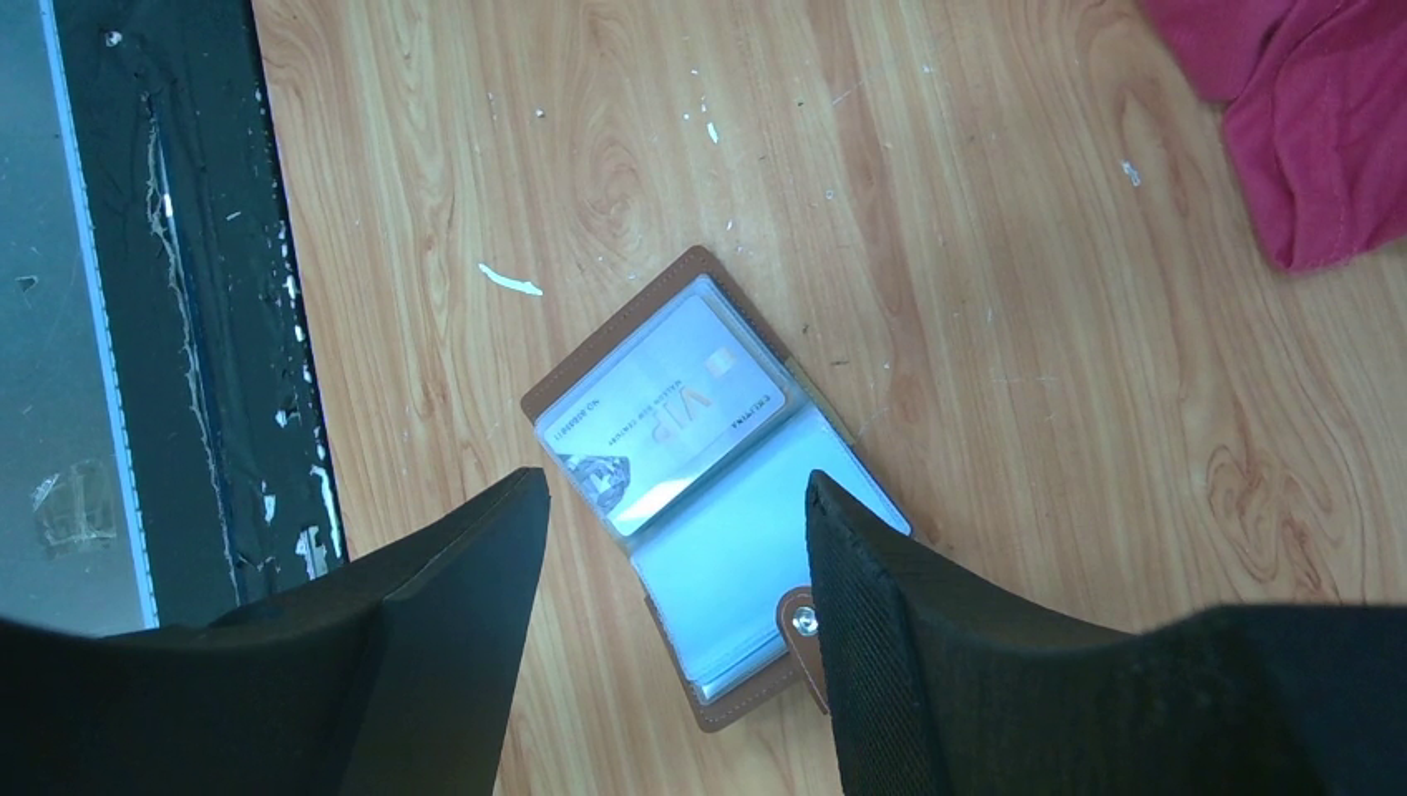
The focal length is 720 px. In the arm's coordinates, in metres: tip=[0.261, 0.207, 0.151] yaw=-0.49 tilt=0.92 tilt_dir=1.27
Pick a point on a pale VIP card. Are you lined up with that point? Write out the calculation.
Pale VIP card: at (686, 397)
Where the gripper would land if it went straight down: (758, 455)
Offset right in the image ≈ -0.028 m
Offset up in the image ≈ 0.021 m
Image right, in the arm's axes = (cos(yaw), sin(yaw)) = (cos(-0.49), sin(-0.49)) = (0.882, -0.471)
Image up, in the arm's axes = (-sin(yaw), cos(yaw)) = (0.471, 0.882)
Move = offset right × image right + offset up × image up = -0.028 × (0.882, -0.471) + 0.021 × (0.471, 0.882) = (-0.015, 0.032) m
New position = tip + move = (0.261, 0.207) + (-0.015, 0.032) = (0.246, 0.239) m
Distance to move = √((-0.015)² + 0.032²) = 0.035 m
Lined up (within 0.02 m)? 0.035 ≥ 0.02, so no
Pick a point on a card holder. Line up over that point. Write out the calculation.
Card holder: at (686, 493)
Where the gripper would land if it went straight down: (758, 455)
Offset right in the image ≈ -0.029 m
Offset up in the image ≈ -0.016 m
Image right, in the arm's axes = (cos(yaw), sin(yaw)) = (cos(-0.49), sin(-0.49)) = (0.882, -0.471)
Image up, in the arm's axes = (-sin(yaw), cos(yaw)) = (0.471, 0.882)
Move = offset right × image right + offset up × image up = -0.029 × (0.882, -0.471) + (-0.016) × (0.471, 0.882) = (-0.033, 0.000) m
New position = tip + move = (0.261, 0.207) + (-0.033, 0.000) = (0.228, 0.207) m
Distance to move = √((-0.033)² + 0.000²) = 0.033 m
Lined up already (within 0.02 m)? 0.033 ≥ 0.02, so no
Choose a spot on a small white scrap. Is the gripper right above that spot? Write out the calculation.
Small white scrap: at (520, 286)
Where the gripper would land if it went straight down: (758, 455)
Offset right in the image ≈ -0.107 m
Offset up in the image ≈ 0.070 m
Image right, in the arm's axes = (cos(yaw), sin(yaw)) = (cos(-0.49), sin(-0.49)) = (0.882, -0.471)
Image up, in the arm's axes = (-sin(yaw), cos(yaw)) = (0.471, 0.882)
Move = offset right × image right + offset up × image up = -0.107 × (0.882, -0.471) + 0.070 × (0.471, 0.882) = (-0.061, 0.112) m
New position = tip + move = (0.261, 0.207) + (-0.061, 0.112) = (0.200, 0.319) m
Distance to move = √((-0.061)² + 0.112²) = 0.128 m
Lined up (within 0.02 m)? 0.128 ≥ 0.02, so no
